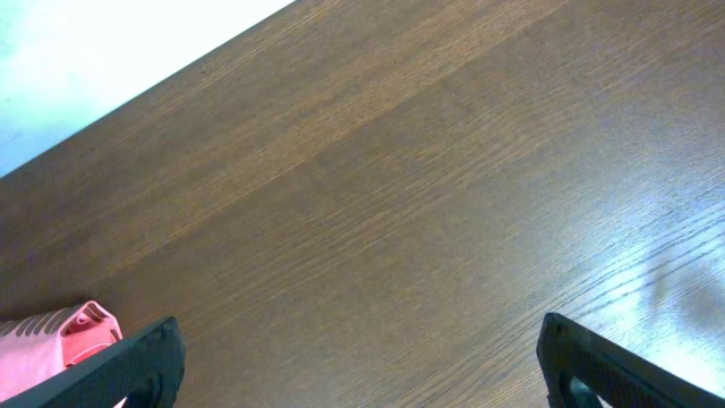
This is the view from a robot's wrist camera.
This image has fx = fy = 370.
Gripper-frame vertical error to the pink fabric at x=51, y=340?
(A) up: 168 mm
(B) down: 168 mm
B
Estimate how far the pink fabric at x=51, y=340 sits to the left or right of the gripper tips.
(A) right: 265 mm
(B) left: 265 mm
B
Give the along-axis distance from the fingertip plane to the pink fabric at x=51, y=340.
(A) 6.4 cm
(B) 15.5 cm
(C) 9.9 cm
B
